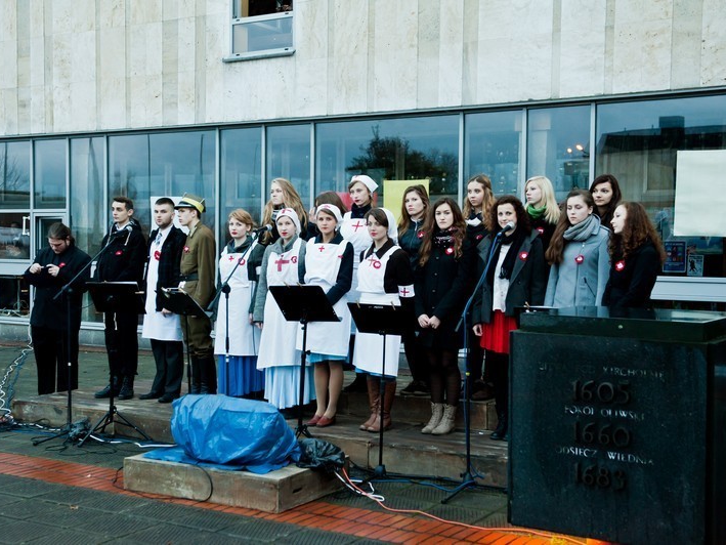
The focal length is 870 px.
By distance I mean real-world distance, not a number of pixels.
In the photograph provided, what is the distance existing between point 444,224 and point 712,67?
197 inches

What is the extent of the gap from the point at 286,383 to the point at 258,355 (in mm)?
410

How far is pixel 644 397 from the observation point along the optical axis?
4098mm

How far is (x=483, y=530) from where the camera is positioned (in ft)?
18.4

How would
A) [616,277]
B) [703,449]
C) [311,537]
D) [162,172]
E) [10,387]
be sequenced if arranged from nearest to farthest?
[703,449] → [311,537] → [616,277] → [10,387] → [162,172]

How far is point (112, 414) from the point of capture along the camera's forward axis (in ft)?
26.7

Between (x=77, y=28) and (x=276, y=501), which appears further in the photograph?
(x=77, y=28)

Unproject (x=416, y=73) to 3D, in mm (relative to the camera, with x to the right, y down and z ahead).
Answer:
(751, -2809, 12310)

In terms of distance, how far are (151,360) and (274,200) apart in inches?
255

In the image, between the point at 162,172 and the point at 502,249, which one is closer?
the point at 502,249

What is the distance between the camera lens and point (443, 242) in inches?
290

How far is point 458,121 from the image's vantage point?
40.1 ft

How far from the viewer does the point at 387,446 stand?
22.9ft

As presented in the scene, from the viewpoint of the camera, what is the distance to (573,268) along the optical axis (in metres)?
6.98

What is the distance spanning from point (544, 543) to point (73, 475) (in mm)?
3833

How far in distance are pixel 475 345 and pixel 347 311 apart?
3.85 ft

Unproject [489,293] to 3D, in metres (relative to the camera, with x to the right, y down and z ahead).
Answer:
(1.05, 0.17, 7.22)

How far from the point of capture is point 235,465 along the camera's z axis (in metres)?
6.38

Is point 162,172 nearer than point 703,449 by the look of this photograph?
No

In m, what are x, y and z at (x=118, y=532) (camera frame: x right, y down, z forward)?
(-1.56, 1.66, 5.58)

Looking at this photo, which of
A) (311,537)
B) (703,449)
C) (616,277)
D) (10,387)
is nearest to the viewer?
(703,449)

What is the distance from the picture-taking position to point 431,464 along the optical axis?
6.78 metres

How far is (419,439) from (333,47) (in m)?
7.61
